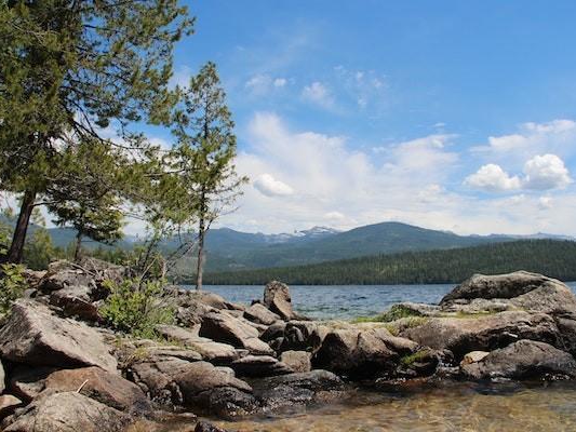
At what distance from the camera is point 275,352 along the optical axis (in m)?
17.8

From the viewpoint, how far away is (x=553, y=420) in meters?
10.8

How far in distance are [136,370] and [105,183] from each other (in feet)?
32.5

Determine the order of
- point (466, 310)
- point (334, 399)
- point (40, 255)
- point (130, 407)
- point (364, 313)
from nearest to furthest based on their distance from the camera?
point (130, 407) < point (334, 399) < point (466, 310) < point (364, 313) < point (40, 255)

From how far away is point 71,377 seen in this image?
1048 cm

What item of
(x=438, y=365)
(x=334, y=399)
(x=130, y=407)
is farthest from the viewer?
(x=438, y=365)

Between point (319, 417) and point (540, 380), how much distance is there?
8.02 meters

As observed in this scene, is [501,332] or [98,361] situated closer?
[98,361]

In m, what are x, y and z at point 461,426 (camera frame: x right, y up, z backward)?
(3.70, -4.47, -10.48)

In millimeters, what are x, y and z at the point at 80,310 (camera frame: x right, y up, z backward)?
(-6430, -2933, -15604)

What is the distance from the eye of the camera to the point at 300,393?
42.3ft

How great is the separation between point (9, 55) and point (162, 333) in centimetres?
1145

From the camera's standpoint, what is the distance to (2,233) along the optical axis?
1312 centimetres

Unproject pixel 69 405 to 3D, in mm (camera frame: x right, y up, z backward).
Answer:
(-3951, -3436, -9119)

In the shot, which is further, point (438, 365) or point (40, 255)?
point (40, 255)

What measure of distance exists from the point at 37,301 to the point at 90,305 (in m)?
2.29

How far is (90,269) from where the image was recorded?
2414 cm

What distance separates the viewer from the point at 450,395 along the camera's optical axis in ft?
43.2

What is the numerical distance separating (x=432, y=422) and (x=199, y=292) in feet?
65.6

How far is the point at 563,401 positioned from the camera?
1245 cm

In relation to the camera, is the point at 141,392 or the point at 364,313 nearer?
the point at 141,392

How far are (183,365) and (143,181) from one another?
9.58 m

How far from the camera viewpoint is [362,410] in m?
11.7
